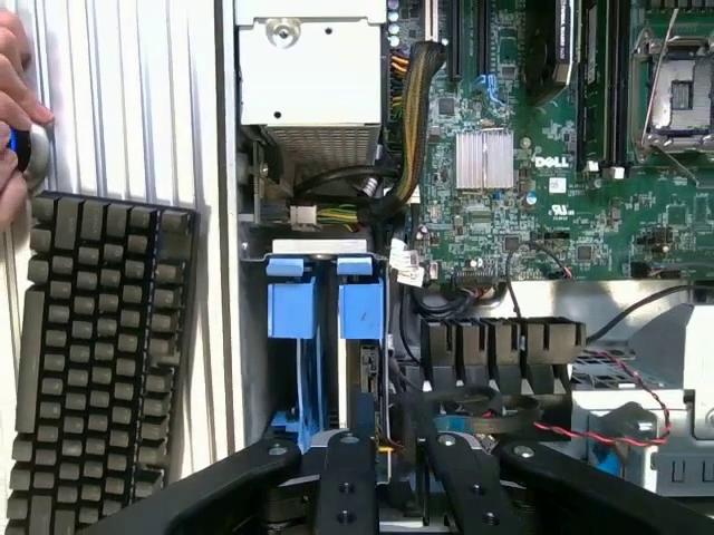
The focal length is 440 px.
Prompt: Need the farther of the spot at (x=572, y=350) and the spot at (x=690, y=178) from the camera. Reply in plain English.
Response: The spot at (x=690, y=178).

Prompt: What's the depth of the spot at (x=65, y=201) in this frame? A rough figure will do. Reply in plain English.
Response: Roughly 0.33 meters.

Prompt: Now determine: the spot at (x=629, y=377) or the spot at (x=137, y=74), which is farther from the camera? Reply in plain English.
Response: The farther one is the spot at (x=137, y=74).

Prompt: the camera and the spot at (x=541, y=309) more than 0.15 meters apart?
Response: yes

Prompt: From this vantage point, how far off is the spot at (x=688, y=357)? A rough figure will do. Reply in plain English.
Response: Around 0.27 meters.

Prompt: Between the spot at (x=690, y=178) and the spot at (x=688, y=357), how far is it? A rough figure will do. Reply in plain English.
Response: 0.16 meters

